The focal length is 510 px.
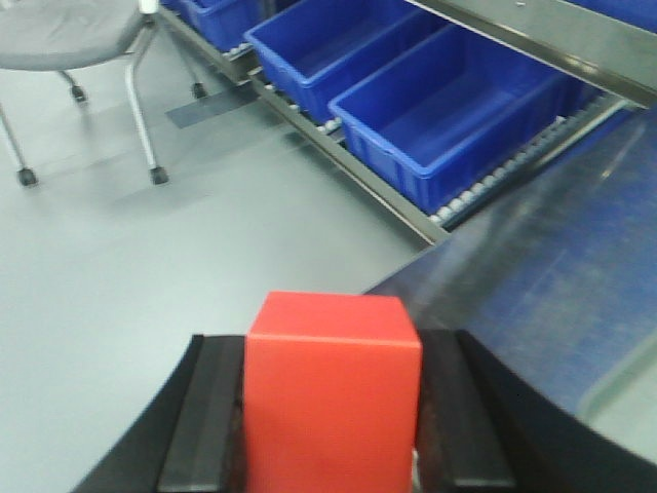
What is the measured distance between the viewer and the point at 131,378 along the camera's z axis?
3.850ft

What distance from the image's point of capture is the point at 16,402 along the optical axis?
1.147 metres

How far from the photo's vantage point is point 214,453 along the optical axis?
79 mm

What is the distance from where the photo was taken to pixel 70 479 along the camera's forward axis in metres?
1.036

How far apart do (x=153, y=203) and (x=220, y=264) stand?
346mm

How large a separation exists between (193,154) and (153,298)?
581 mm

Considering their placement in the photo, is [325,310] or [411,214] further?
[411,214]

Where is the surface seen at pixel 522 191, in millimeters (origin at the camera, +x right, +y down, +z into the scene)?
(158, -31, 415)

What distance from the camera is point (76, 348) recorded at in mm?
1233

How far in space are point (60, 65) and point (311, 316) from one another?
5.058 ft

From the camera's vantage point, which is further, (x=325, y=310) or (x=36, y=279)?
(x=36, y=279)

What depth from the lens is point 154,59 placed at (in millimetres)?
2167

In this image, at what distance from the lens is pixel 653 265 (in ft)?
1.167

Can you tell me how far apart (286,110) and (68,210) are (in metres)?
0.735

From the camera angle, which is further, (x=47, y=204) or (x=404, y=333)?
(x=47, y=204)

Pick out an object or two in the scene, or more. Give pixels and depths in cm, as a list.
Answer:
- red block (332, 401): 9.8 cm
- steel bench (544, 267): 36.4 cm

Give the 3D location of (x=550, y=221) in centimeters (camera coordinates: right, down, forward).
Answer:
(17.0, -0.7, 39.0)

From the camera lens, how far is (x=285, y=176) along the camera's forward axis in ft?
5.273
